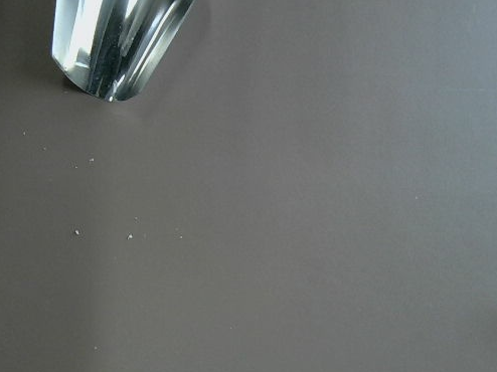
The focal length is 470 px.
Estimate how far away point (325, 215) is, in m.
0.36
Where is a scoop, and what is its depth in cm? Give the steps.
Position in the image: (124, 3)
Opposite edges: (54, 26), (180, 26)
Size in the image = 180 - 54 = 126 px
True size ≈ 8.7 cm
Distance = focal length × true size / size in the image = 470 × 8.7 / 126 = 32.5 cm
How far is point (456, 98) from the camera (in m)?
0.36
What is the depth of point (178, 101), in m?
0.35
